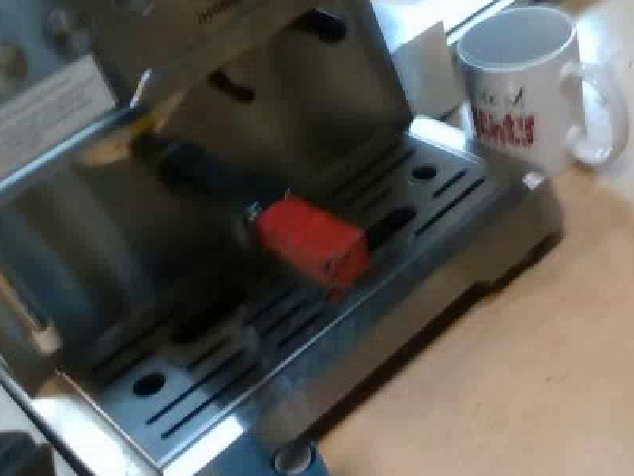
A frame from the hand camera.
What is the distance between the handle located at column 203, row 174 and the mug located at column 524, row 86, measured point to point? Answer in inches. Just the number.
11.0

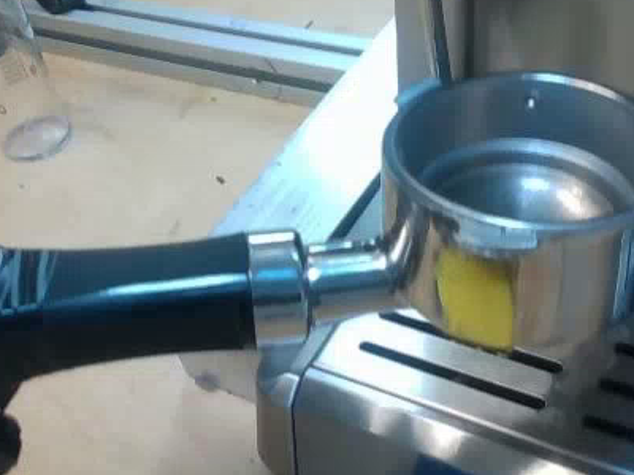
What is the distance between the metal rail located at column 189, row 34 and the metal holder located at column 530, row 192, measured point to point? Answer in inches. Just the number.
15.1

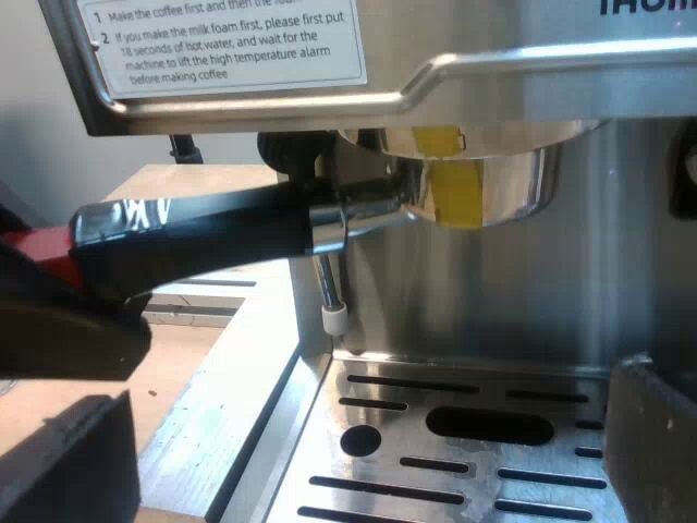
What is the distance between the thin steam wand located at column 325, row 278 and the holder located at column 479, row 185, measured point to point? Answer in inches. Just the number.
5.2

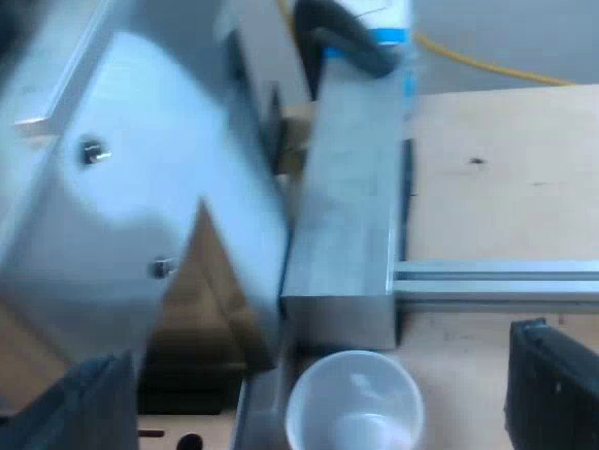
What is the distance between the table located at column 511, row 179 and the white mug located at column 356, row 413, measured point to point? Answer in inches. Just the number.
11.1

